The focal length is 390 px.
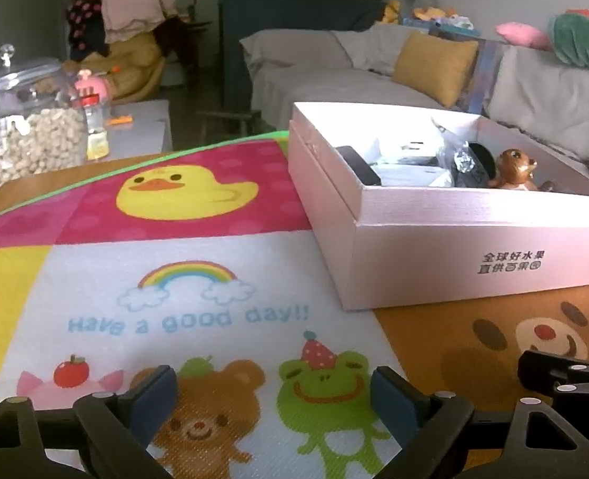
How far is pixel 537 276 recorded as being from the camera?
0.691 ft

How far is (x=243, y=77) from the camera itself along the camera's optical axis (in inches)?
83.14

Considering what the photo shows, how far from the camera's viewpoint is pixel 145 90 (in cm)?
184.4

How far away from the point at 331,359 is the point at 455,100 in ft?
4.338

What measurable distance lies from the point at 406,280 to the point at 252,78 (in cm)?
209.4

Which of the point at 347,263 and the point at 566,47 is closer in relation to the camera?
the point at 347,263

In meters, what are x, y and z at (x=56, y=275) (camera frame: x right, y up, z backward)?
(-0.147, -0.019, -0.211)

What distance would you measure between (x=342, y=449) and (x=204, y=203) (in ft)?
0.735

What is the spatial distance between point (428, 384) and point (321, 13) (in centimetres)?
235.5

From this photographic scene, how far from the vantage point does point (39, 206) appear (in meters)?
0.298

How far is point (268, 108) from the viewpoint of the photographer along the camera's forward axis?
1.681 meters

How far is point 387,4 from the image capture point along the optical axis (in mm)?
2109

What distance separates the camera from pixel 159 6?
211.4cm

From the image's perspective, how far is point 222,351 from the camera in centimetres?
17.3

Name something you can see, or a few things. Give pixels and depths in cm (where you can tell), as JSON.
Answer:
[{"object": "clear plastic bag", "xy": [458, 155]}, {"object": "brown animal figurine", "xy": [515, 169], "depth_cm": 24.9}, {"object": "pale pink cardboard box", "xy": [471, 255], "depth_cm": 19.3}]

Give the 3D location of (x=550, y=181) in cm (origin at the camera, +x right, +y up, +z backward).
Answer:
(20.5, 5.1, -26.5)

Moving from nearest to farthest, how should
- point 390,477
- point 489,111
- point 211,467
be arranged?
point 390,477 → point 211,467 → point 489,111

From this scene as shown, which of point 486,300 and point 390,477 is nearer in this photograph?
point 390,477
